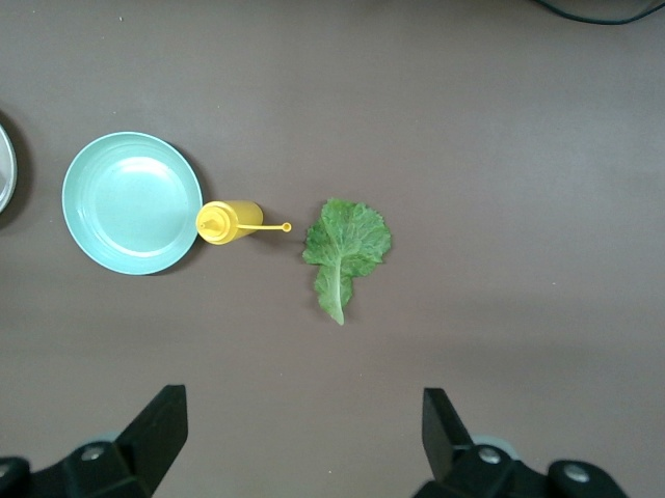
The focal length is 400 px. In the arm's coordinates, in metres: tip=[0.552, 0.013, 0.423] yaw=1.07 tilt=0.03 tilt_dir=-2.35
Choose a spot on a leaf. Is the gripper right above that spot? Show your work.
Leaf: pixel (347, 241)
Spot straight below the gripper: (333, 262)
Gap right in the image ~ 0.020 m
Gap up in the image ~ 0.029 m
Image right, in the arm's axes = (cos(yaw), sin(yaw)) = (cos(1.07), sin(1.07)) = (0.480, 0.877)
Image up, in the arm's axes = (-sin(yaw), cos(yaw)) = (-0.877, 0.480)
Move = gap right * image right + gap up * image up = 0.020 * (0.480, 0.877) + 0.029 * (-0.877, 0.480) = (-0.016, 0.031) m
New position = tip + move = (0.552, 0.013) + (-0.016, 0.031) = (0.536, 0.044) m
Length of the move = sqrt((-0.016)**2 + 0.031**2) = 0.035 m
Lined up (within 0.02 m)? 0.035 >= 0.02, so no
